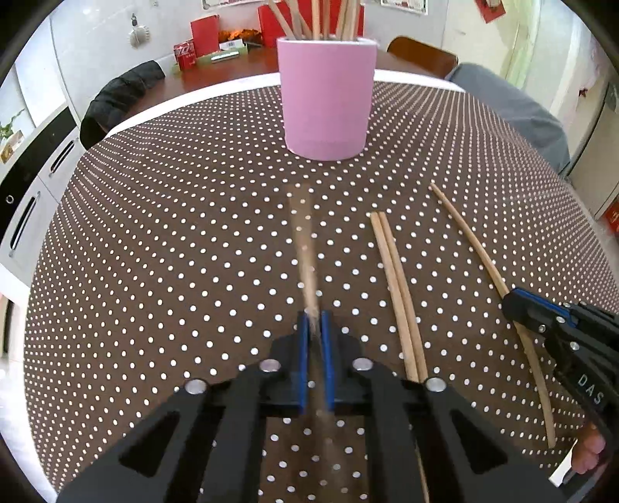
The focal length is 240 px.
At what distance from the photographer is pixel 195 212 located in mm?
171

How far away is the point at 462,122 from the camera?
26.3cm

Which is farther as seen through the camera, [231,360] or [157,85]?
[157,85]

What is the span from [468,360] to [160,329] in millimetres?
193

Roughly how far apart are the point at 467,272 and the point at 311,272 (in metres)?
0.110

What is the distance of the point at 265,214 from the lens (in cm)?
16.7

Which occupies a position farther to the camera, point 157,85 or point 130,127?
point 157,85

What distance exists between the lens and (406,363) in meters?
0.114

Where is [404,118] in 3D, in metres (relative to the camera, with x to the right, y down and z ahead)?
(0.117, -0.178, 0.248)

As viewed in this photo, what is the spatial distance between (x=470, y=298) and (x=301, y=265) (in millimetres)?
115

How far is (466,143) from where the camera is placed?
22.8 cm

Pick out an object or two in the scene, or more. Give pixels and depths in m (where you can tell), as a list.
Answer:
- pink cup (327, 98): 0.145 m
- blurred chopstick (304, 240): 0.156 m
- dark jacket (115, 104)
- grey garment (514, 104)
- dotted tablecloth (174, 231): 0.163 m
- single chopstick (481, 250): 0.147 m

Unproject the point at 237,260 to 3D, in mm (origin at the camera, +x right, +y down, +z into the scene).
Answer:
(-48, 0, 149)

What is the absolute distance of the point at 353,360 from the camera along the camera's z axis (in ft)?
0.275

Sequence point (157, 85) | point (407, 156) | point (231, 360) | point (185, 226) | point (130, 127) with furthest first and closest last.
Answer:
point (157, 85), point (130, 127), point (407, 156), point (185, 226), point (231, 360)

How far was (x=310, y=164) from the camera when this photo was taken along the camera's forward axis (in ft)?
0.642

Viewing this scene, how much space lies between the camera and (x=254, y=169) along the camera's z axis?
19.3cm

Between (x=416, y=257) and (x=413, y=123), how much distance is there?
7.91 inches
